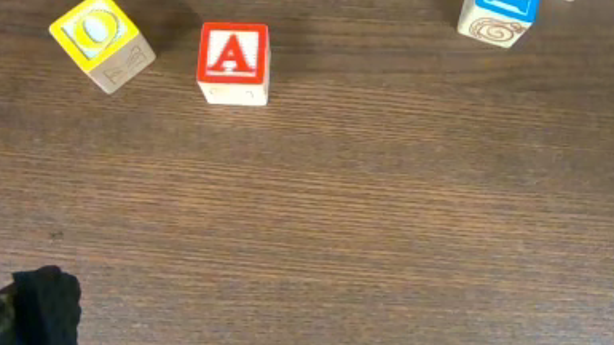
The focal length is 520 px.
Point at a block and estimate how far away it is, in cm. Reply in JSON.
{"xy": [96, 34], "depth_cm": 23.5}
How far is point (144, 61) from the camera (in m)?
0.259
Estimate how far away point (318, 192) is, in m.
0.250
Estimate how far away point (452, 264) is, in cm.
24.4
